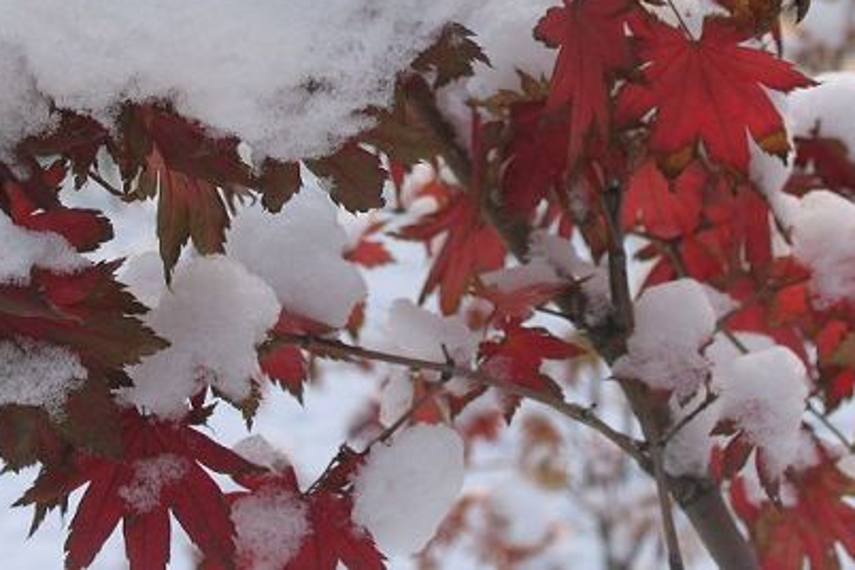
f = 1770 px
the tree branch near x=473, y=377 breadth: 0.005 meters
